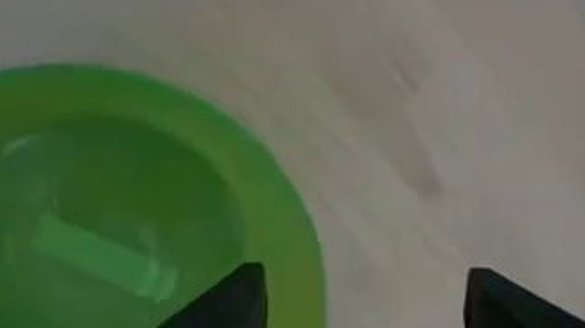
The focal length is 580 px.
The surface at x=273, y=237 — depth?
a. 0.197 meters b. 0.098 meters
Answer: a
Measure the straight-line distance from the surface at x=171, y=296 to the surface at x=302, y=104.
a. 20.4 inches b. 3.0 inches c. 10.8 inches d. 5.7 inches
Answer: b
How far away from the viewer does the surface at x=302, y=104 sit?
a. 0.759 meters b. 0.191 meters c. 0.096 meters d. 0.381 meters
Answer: b
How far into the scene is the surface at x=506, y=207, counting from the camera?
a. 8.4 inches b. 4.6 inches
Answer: a
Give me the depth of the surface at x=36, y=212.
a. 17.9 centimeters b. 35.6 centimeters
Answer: a
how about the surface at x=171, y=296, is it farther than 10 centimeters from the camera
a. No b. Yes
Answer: b
